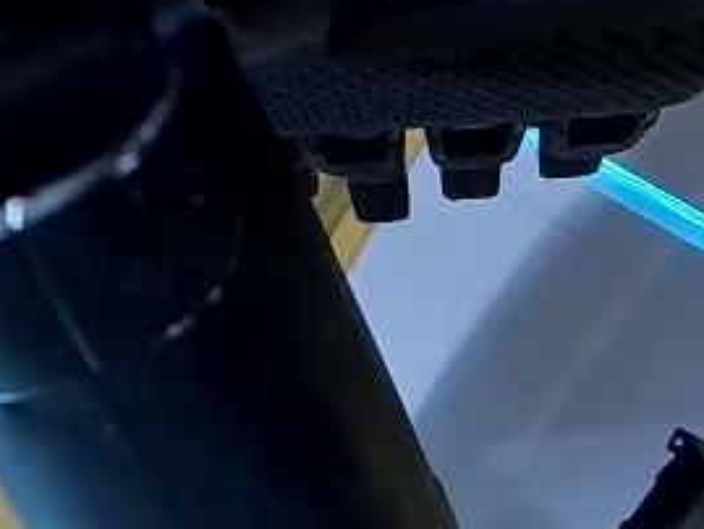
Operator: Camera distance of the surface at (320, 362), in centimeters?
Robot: 6.2 cm
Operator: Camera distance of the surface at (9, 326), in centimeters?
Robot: 5.5 cm
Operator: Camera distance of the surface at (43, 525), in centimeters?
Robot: 6.4 cm
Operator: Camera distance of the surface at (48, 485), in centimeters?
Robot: 6.1 cm
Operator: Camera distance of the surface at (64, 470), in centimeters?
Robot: 6.0 cm
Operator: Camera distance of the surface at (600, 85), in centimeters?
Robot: 6.9 cm
